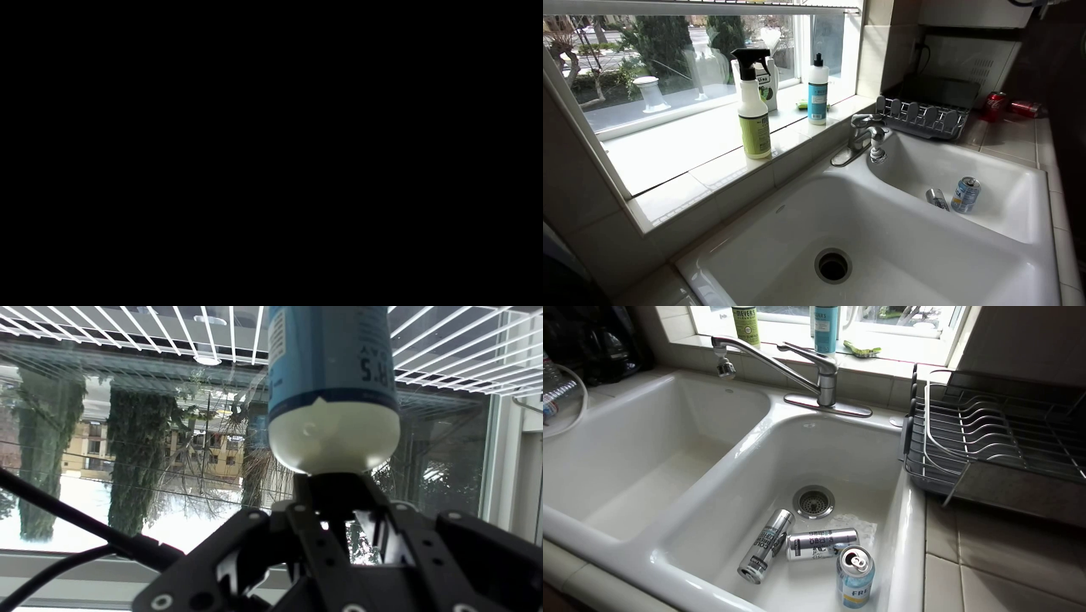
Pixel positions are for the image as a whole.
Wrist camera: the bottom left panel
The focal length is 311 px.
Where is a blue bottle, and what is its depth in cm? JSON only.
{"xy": [331, 361], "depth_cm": 14.0}
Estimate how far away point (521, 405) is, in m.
0.471
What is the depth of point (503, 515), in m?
0.501
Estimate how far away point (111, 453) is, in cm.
48.1
